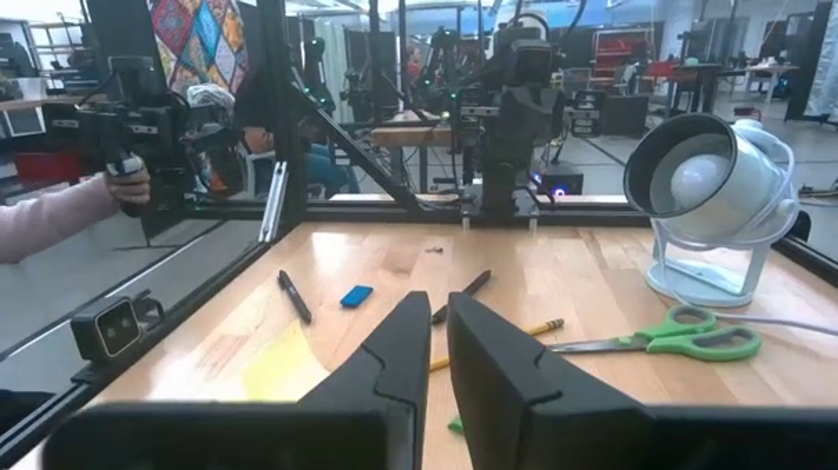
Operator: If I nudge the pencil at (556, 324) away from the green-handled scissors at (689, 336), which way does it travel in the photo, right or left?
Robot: Left
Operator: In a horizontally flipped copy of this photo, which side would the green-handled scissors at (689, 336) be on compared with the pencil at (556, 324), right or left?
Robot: Left
